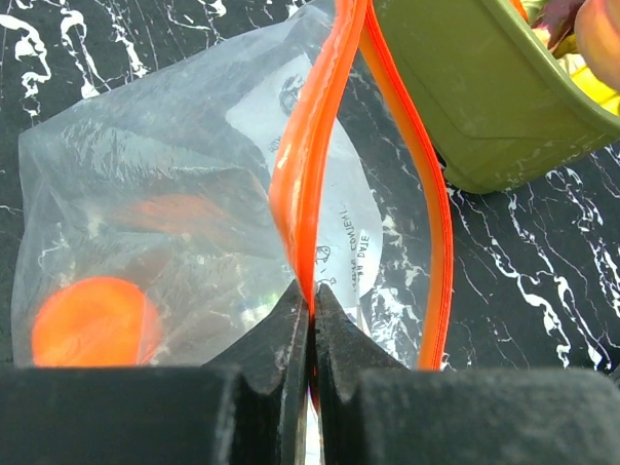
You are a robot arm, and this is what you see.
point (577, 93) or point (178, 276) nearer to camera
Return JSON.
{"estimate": "point (577, 93)"}

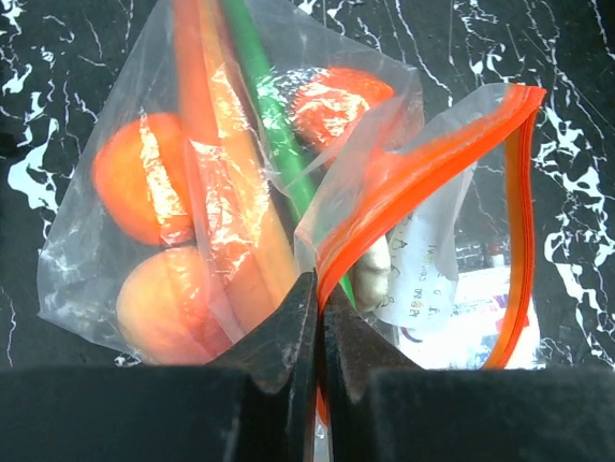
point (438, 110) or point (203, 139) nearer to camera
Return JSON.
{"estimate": "point (203, 139)"}

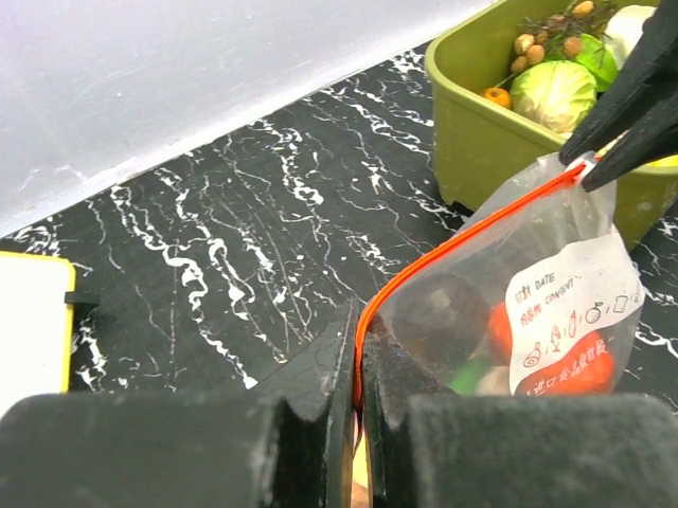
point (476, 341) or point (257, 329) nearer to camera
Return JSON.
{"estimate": "point (476, 341)"}

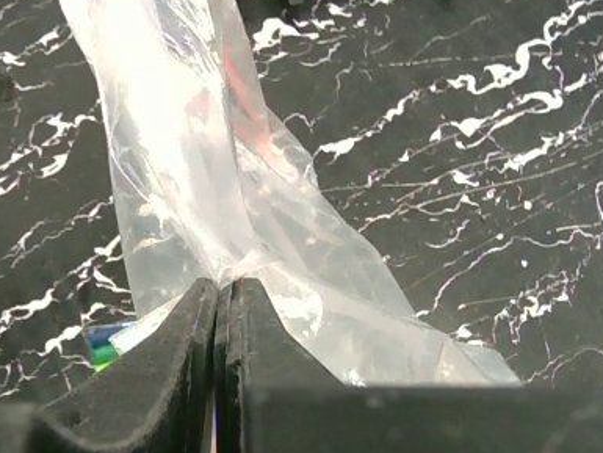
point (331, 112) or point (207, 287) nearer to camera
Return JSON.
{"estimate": "point (207, 287)"}

